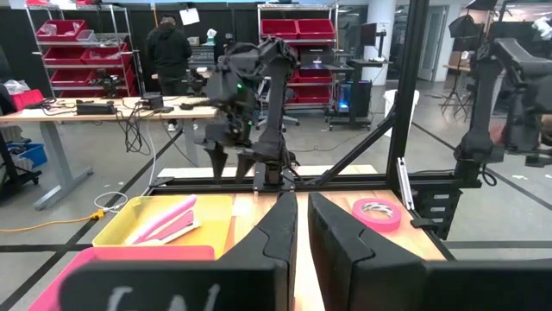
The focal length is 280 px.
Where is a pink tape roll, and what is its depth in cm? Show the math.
Pixel: (385, 225)
Edge pixels: (352, 211), (400, 219)
Size in the image = √((400 - 352)² + (219 - 211)²) = 49 px
Real size ≈ 11.6 cm
Distance = focal length · real size / size in the image = 280 · 11.6 / 49 = 66.3 cm
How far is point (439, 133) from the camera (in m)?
3.699
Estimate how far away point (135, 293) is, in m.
0.035
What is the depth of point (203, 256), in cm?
51.8
